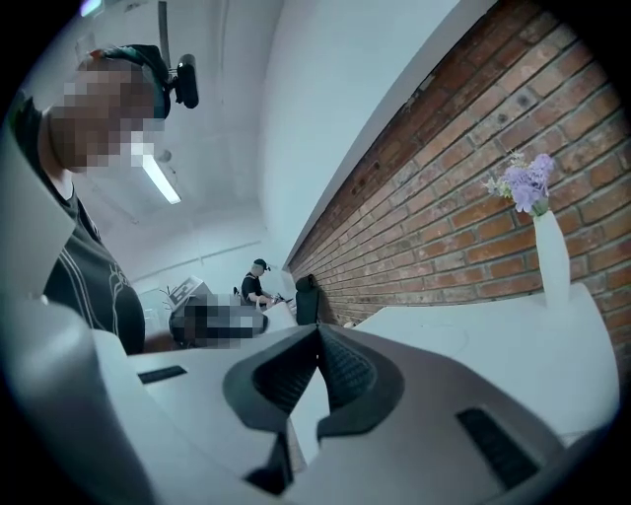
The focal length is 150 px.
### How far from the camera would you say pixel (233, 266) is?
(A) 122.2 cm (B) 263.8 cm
(B)

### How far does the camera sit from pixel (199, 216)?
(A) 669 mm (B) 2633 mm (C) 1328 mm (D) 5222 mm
(B)

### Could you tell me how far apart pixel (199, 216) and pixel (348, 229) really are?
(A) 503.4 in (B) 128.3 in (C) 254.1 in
(B)

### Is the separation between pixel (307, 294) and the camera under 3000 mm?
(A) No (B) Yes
(B)

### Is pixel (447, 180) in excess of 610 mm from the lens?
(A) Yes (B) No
(B)

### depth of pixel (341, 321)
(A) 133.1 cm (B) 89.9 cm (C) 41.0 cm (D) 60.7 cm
(A)

